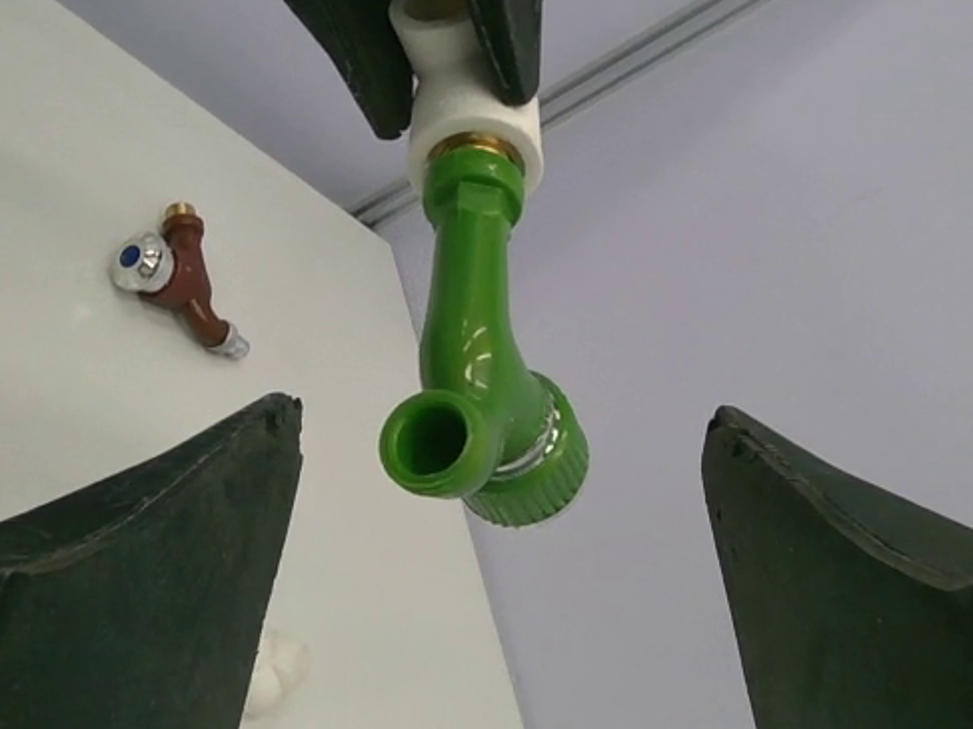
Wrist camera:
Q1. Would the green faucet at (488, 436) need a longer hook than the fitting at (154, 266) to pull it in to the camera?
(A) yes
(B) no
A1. B

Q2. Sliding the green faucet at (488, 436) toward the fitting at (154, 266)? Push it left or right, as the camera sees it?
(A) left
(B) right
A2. A

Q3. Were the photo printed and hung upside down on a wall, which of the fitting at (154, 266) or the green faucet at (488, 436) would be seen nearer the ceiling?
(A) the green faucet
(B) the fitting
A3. A

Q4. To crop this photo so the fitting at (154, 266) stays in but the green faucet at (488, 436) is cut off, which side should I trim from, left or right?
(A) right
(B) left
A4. A

